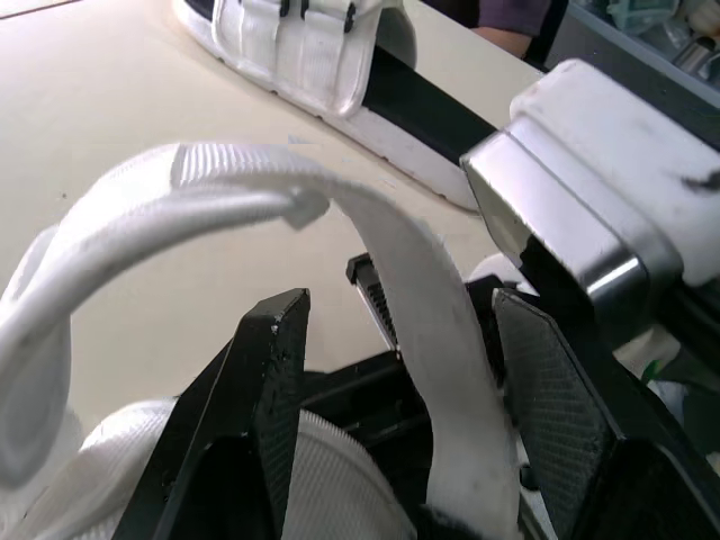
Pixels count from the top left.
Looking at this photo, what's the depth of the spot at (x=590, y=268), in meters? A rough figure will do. 0.07
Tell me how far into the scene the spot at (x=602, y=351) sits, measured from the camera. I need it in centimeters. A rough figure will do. 7
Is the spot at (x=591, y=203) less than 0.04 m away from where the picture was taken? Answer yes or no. no
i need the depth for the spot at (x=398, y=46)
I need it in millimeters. 306
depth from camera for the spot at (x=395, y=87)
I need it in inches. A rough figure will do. 12
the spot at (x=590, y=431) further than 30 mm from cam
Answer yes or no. yes
